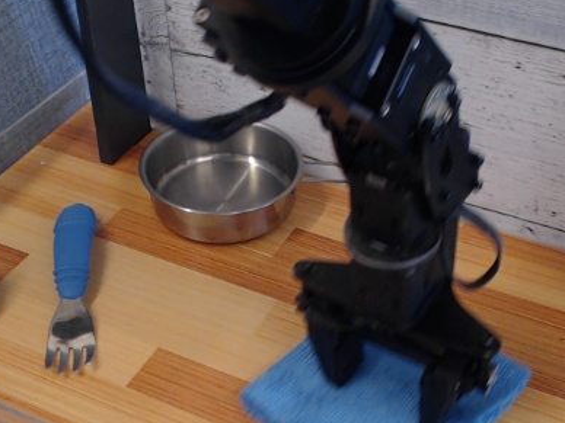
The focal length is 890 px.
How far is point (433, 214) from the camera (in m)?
0.34
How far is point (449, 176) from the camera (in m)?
0.33
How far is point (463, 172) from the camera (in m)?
0.34
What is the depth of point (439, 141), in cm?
31.2
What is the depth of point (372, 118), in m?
0.27
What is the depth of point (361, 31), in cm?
23.2
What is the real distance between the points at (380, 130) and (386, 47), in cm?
2.6
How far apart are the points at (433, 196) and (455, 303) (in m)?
0.08
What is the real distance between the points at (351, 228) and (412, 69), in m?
0.10
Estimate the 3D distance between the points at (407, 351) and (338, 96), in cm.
16.9
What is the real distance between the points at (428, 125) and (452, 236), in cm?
9.6
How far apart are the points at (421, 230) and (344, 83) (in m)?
0.11
